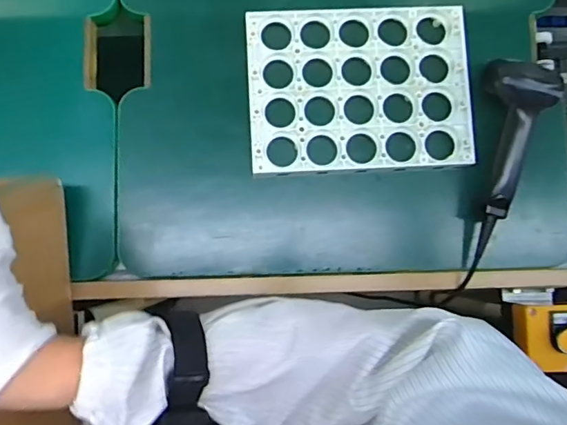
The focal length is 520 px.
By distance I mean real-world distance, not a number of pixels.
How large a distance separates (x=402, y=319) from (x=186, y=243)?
0.256 meters

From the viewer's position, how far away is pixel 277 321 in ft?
1.227

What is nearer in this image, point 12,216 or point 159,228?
point 12,216

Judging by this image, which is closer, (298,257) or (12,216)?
(12,216)

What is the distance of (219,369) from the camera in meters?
0.349

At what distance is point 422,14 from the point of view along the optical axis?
1.879 feet

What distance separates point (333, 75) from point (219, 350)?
1.090ft

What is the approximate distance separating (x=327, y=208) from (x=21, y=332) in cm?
34.2

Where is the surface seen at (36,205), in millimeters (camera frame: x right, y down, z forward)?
(-238, -7, 498)

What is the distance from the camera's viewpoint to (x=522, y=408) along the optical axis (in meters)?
0.336

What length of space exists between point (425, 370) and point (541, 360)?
280mm

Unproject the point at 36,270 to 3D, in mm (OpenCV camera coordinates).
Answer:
(-240, 57, 502)

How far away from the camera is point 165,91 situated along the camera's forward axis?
567 millimetres

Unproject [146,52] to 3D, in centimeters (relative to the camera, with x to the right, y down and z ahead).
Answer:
(-15.1, -17.7, 57.2)

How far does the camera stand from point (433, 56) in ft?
1.892

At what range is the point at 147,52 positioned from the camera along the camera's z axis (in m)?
0.572

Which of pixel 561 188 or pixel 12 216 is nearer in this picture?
pixel 12 216

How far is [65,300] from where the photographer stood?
0.523 meters

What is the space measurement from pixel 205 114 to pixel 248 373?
0.307m

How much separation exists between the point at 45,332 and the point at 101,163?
0.287 m

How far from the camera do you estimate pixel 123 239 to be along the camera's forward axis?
21.90 inches
